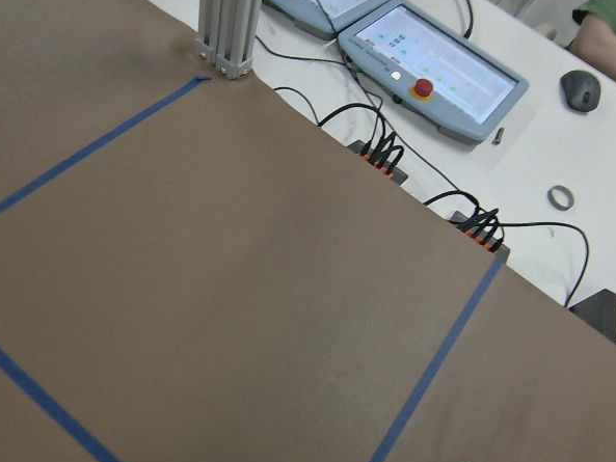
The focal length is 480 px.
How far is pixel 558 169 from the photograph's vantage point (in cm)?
80.5

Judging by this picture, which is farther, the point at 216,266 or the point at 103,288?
the point at 216,266

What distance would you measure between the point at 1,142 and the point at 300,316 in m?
0.337

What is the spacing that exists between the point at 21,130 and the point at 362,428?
43.6 cm

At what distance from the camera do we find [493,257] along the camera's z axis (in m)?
0.540

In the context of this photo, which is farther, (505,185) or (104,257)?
(505,185)

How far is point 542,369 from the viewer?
0.482 metres

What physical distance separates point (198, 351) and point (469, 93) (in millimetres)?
631

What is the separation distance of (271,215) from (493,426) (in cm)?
29.3

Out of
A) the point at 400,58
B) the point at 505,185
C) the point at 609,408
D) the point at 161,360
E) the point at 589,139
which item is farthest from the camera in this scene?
the point at 589,139

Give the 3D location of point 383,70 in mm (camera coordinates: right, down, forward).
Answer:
(123, -262, 784)

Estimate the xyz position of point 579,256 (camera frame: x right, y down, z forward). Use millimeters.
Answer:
(402, 39, 712)

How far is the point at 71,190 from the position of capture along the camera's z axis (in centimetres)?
46.1

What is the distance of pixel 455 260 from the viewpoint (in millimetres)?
527

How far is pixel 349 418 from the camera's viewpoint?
41.3 cm

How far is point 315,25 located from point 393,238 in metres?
0.462

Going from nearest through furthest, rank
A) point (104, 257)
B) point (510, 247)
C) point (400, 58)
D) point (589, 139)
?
point (104, 257), point (510, 247), point (400, 58), point (589, 139)

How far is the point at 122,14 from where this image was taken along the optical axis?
23.63 inches

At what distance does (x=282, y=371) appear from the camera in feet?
1.378

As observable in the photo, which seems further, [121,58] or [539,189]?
[539,189]

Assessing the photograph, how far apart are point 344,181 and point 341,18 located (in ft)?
1.376

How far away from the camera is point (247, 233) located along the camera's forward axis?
48.3cm

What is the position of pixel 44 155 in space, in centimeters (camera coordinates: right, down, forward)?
(-26.0, -7.5, 47.3)
